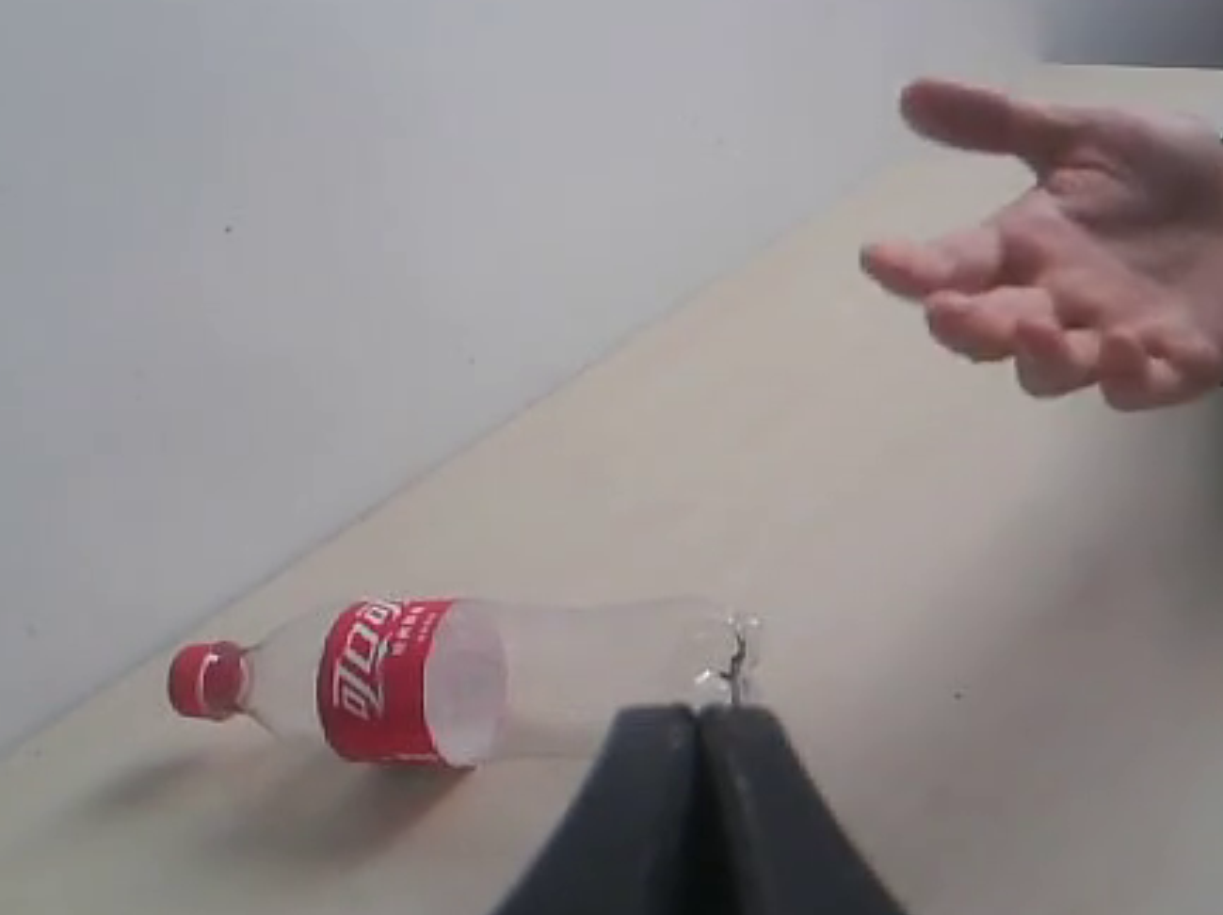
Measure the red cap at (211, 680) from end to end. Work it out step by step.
Real size ≈ 3.0 cm
Edge pixels: (168, 680), (244, 680)
Apparent size = 244 - 168 = 76 px
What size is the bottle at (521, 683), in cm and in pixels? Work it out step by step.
Real size ≈ 23.1 cm
Edge pixels: (168, 683), (747, 683)
Apparent size = 747 - 168 = 579 px
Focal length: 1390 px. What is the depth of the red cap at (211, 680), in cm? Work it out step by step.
Depth = focal length · real size / apparent size = 1390 · 3.0 / 76 = 54.9 cm
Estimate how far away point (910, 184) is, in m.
0.921
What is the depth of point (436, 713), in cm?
50.7
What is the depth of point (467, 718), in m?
0.527
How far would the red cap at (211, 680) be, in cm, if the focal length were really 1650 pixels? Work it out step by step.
Depth = focal length · real size / apparent size = 1650 · 3.0 / 76 = 65.1 cm
